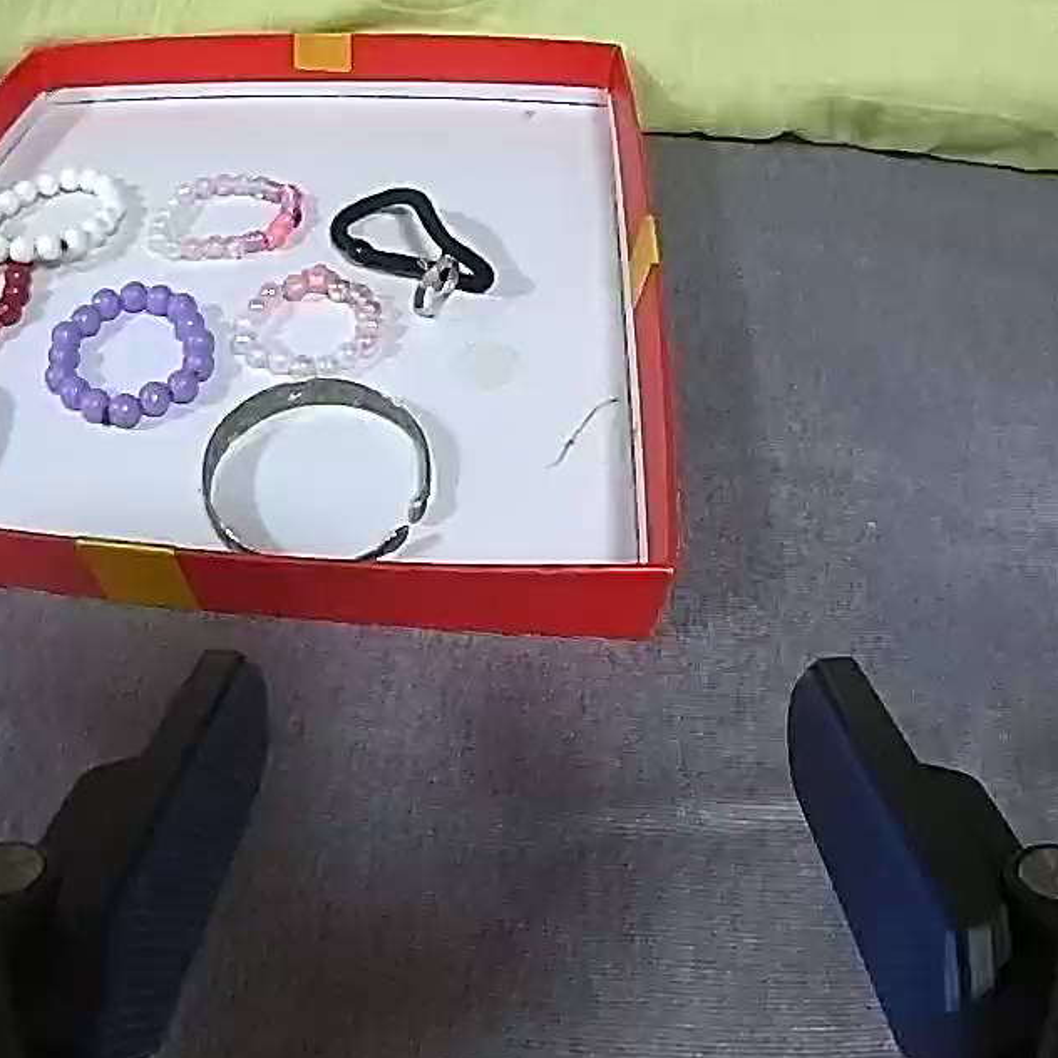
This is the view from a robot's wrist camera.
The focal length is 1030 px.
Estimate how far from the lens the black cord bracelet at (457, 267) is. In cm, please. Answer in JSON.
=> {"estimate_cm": 33.6}
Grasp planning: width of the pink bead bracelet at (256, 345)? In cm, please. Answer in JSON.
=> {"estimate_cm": 4.6}
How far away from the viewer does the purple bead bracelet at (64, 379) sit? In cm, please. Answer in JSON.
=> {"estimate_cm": 28.7}
